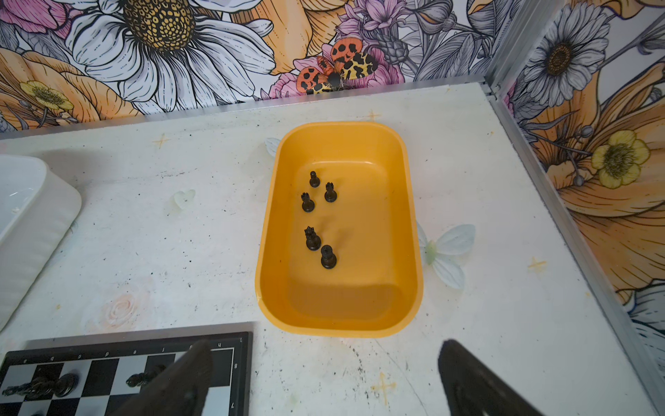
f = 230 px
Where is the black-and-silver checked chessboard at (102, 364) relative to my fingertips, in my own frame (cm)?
left: 24.3, down: 15.9 and forward: 10.1
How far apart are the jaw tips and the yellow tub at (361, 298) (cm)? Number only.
19.2
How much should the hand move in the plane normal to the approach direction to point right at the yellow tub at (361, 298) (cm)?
right: 4.5 and down: 11.5
